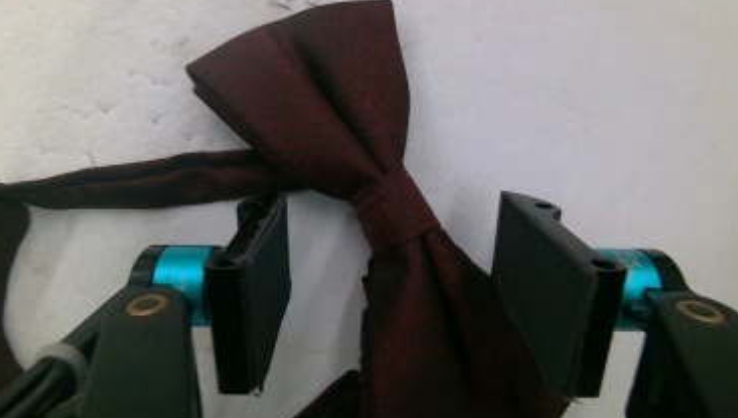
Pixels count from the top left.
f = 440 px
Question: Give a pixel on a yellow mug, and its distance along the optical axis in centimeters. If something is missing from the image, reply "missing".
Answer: missing

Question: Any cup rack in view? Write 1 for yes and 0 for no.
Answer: 0

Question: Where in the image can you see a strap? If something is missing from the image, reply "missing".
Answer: (93, 183)

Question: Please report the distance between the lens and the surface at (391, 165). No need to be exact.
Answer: 11cm

